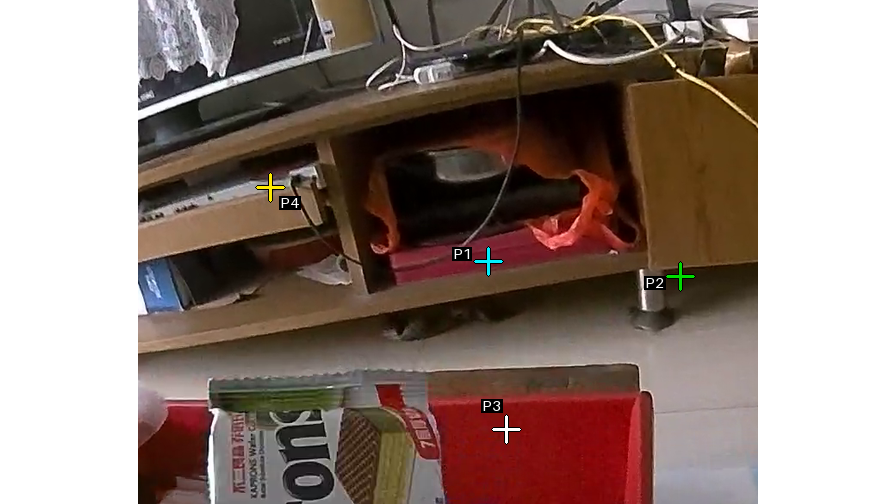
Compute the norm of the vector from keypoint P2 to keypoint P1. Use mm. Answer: approximately 374 mm
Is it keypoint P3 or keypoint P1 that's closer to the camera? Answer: keypoint P3
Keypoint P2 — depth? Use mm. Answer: approximately 1037 mm
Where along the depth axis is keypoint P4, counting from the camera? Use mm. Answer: approximately 867 mm
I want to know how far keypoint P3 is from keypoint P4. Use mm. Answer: approximately 684 mm
